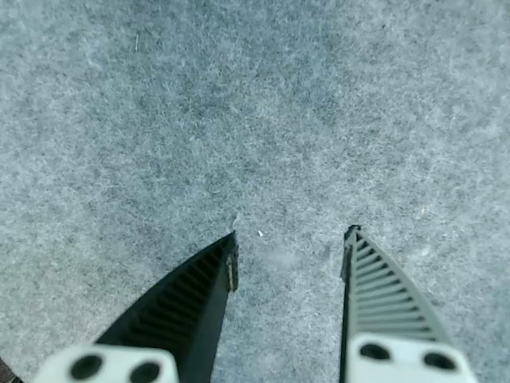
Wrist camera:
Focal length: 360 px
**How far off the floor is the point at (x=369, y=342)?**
0.10 m

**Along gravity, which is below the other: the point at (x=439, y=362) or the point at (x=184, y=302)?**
the point at (x=184, y=302)

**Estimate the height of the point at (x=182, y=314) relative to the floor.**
0.08 m

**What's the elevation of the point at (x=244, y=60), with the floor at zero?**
0.00 m

